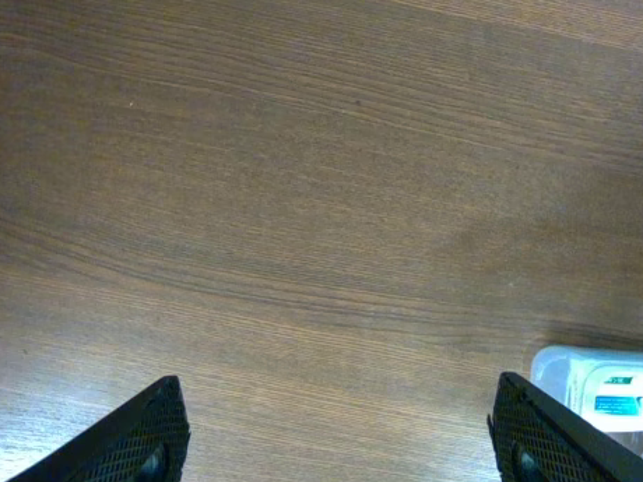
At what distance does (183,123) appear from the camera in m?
0.382

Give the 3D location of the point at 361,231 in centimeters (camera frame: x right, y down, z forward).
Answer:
(3.3, -0.8, 37.6)

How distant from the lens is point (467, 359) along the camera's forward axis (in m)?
0.371

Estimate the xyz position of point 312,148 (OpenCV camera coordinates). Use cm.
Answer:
(-0.7, -7.7, 37.9)

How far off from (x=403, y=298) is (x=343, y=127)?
15.0 cm

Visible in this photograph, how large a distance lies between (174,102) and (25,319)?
8.47 inches

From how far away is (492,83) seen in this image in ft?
1.237

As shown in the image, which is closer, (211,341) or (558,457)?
(558,457)

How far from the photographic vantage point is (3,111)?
1.268 ft

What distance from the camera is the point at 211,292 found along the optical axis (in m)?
0.378

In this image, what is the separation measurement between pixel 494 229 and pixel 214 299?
239 millimetres

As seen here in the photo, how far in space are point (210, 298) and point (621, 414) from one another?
1.092 ft

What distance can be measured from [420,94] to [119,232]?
275mm

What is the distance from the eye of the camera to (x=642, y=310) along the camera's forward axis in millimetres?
368

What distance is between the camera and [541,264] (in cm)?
37.1

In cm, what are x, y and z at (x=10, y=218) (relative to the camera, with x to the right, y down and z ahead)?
(-25.5, -1.8, 38.4)

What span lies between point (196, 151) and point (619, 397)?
15.17 inches

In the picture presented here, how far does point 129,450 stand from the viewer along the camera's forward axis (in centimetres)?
7.3

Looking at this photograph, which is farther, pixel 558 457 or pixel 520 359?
pixel 520 359

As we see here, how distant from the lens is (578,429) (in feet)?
0.220

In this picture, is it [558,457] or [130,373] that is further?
[130,373]
